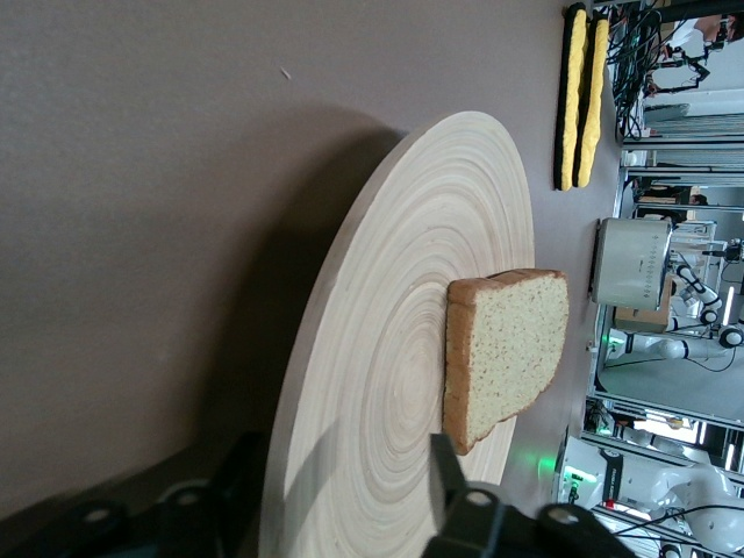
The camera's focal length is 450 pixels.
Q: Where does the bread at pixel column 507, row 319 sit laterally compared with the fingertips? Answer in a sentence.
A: In the left-right direction, the bread at pixel column 507, row 319 is displaced from the claw by 9.9 cm to the right.
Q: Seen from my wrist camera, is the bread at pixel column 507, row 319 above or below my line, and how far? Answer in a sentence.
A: Aligning the fingers with the bread at pixel column 507, row 319, as seen in the wrist camera, takes a vertical move of 2.6 cm up.
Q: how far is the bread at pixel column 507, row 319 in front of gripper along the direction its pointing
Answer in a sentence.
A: Moving straight along its axis, the tool tip reaches the level of the bread at pixel column 507, row 319 after 14.4 cm.
